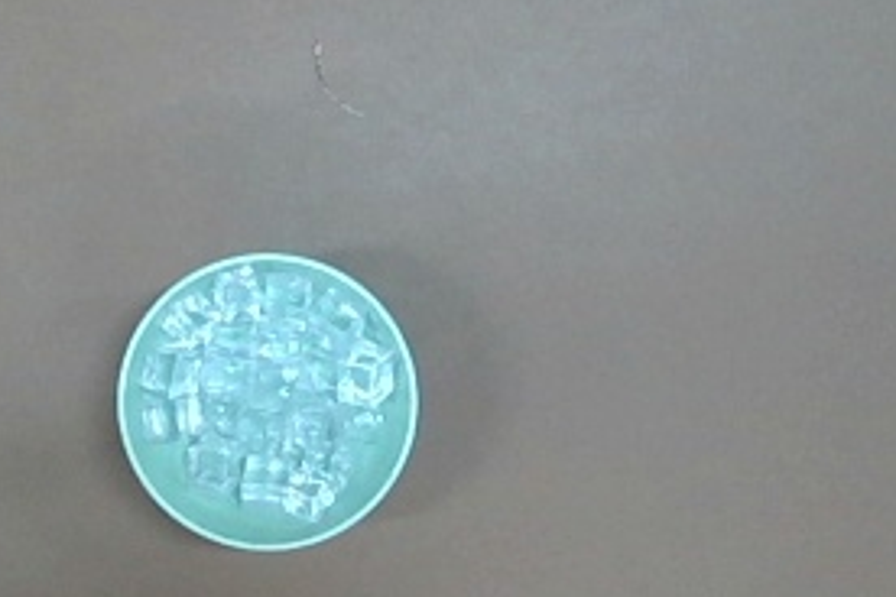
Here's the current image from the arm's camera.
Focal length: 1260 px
the ice @ (277, 390) width, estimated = 11.2 cm.
depth to the ice @ (277, 390) = 58.4 cm.
